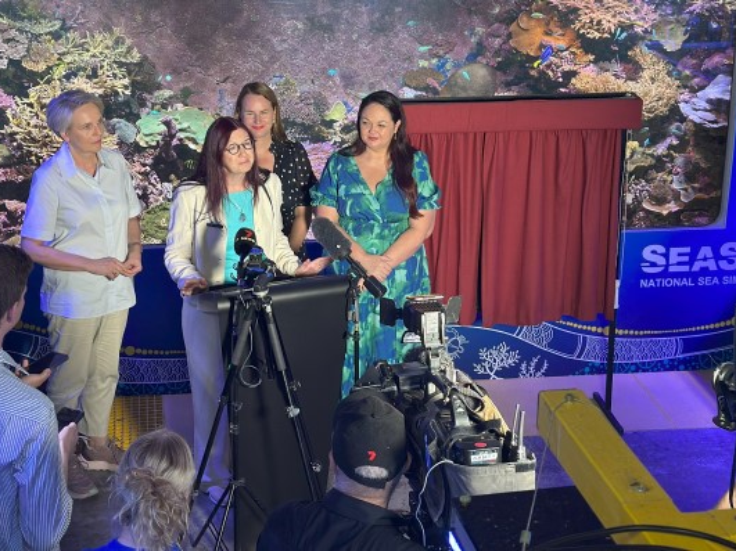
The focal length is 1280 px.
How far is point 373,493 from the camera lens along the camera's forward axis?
2.67 metres

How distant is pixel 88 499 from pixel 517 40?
302cm

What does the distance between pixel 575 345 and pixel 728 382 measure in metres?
3.80

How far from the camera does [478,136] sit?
6100mm

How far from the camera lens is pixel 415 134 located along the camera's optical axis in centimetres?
597

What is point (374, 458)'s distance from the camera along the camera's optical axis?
267 centimetres

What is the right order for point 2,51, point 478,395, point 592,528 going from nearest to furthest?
point 592,528 < point 478,395 < point 2,51

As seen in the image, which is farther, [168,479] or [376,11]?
[376,11]

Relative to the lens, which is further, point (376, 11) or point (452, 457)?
point (376, 11)

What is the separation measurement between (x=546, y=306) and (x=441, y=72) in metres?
1.29

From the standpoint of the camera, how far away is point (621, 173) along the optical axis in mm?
6223

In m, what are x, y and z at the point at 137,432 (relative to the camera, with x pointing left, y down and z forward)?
(1.12, 0.77, 6.22)

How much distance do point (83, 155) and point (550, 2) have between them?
2.53 m

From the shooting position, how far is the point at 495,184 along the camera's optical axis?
6221 millimetres

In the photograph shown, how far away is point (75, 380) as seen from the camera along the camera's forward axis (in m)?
5.23

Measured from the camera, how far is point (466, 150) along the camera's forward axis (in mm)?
6111

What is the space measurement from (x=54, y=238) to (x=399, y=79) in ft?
6.65

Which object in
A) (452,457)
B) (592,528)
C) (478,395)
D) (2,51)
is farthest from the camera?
(2,51)

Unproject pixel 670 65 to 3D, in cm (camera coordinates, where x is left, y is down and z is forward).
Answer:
(-153, -106, 646)

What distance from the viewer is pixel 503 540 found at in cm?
175

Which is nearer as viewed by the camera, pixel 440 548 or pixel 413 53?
pixel 440 548

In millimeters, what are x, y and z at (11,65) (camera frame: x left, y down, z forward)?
(1667, -983, 5966)

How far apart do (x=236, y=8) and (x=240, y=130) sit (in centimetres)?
148
